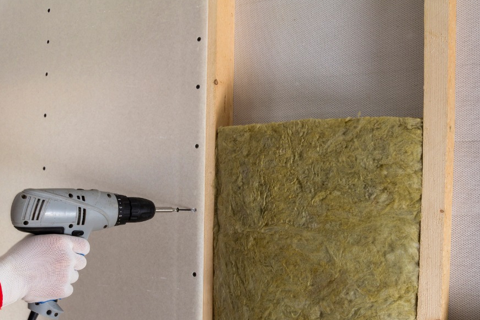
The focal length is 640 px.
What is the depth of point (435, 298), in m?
1.017
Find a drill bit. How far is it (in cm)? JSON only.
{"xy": [172, 209], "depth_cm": 123.6}
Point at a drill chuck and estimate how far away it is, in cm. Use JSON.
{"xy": [134, 209], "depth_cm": 114.6}
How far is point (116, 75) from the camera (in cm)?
137.4
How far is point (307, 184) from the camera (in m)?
1.094
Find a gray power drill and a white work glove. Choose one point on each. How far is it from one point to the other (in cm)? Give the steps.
Gray power drill: at (76, 217), depth ≈ 108.9 cm
White work glove: at (38, 268), depth ≈ 105.8 cm
Difference across the image ≈ 10.3 cm
Depth difference = 108.9 − 105.8 = 3.1 cm
Distance = √(difference across the image² + depth difference²) = √(10.3² + 3.1²) = 10.8 cm
